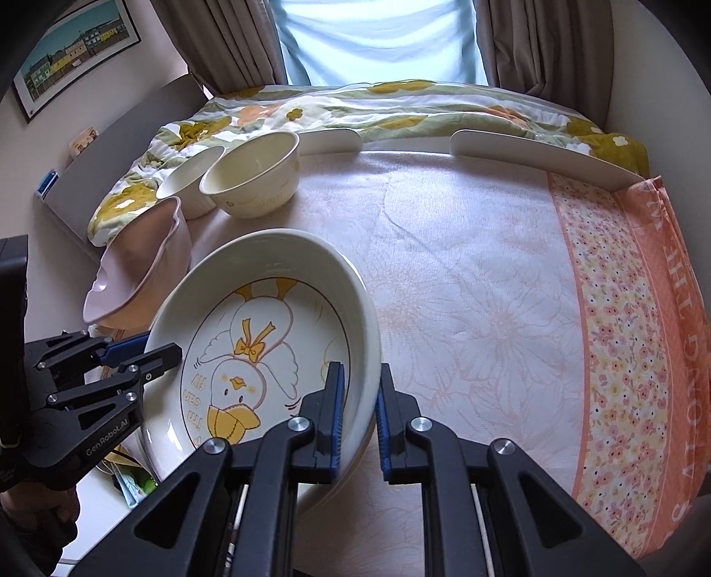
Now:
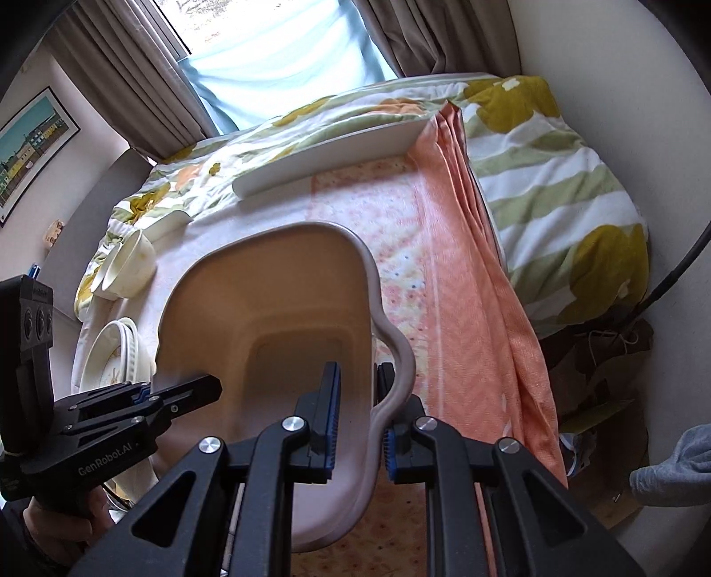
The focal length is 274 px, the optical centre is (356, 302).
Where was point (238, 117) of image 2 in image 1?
[315, 73]
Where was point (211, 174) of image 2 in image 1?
[289, 118]
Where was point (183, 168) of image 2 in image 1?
[247, 107]
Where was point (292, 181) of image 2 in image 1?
[521, 164]
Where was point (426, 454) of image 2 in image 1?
on the gripper
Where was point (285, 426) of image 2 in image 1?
on the gripper
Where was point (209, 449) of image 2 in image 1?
on the gripper
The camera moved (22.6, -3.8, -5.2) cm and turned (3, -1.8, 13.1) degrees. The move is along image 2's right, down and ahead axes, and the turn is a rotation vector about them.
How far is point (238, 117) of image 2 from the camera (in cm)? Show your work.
Same point in image 1: (315, 73)
Lens distortion: too large to triangulate
Depth by eye ≈ 120.6 cm
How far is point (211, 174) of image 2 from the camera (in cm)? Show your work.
Same point in image 1: (289, 118)
Lens distortion: too large to triangulate
Depth by eye ≈ 90.0 cm
